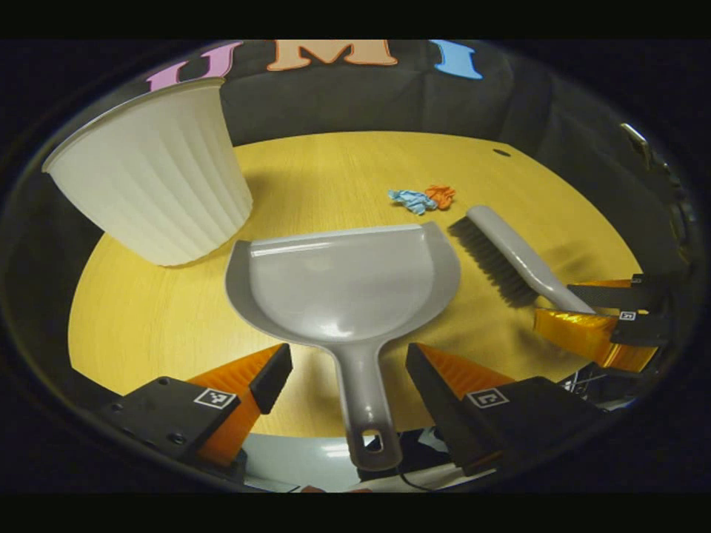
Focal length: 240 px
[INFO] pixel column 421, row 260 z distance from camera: 24 cm
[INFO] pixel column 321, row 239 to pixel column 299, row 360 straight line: 14 cm
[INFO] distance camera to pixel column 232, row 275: 20 cm
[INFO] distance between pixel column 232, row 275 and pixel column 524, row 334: 31 cm
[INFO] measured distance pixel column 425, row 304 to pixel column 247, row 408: 17 cm
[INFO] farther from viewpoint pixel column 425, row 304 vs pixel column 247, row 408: pixel column 425, row 304
